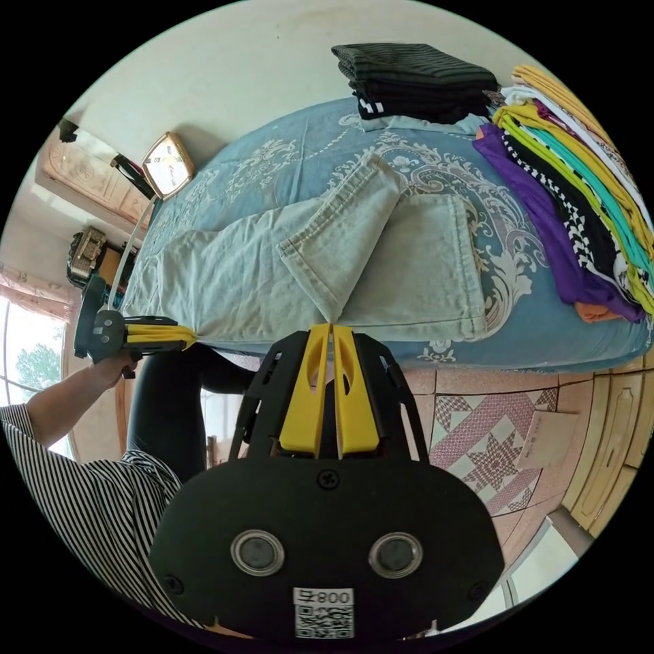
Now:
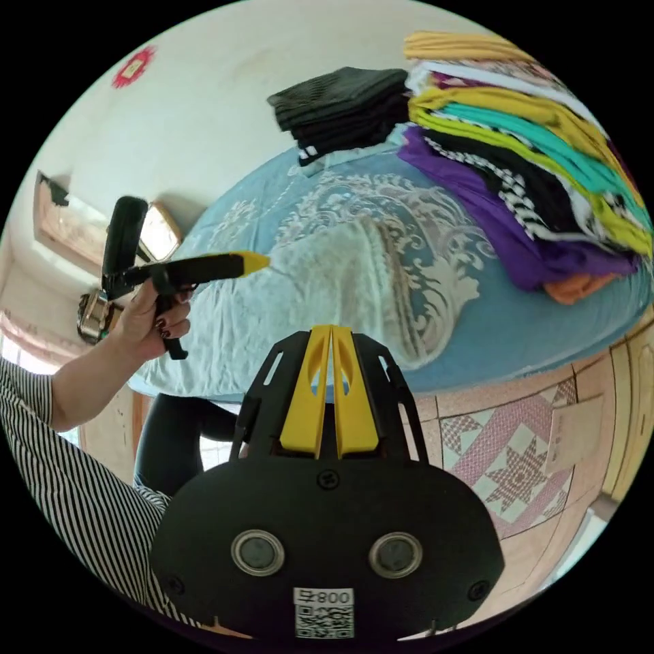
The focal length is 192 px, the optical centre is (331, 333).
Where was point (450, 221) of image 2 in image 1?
[514, 222]
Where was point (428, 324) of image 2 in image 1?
[493, 306]
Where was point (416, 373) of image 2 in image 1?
[473, 346]
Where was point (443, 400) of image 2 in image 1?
[442, 377]
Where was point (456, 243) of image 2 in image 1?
[518, 243]
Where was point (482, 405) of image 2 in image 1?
[475, 389]
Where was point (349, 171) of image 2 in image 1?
[416, 139]
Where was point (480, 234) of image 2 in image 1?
[536, 242]
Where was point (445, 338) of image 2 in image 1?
[503, 321]
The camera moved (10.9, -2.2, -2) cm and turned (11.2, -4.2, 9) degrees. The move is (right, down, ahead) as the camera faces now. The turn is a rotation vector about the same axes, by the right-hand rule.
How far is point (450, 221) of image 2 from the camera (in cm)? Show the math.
In image 1: (514, 222)
Lens distortion: too large to triangulate
Depth ≈ 23.4 cm
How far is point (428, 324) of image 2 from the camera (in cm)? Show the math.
In image 1: (493, 306)
Lens distortion: too large to triangulate
Depth ≈ 21.0 cm
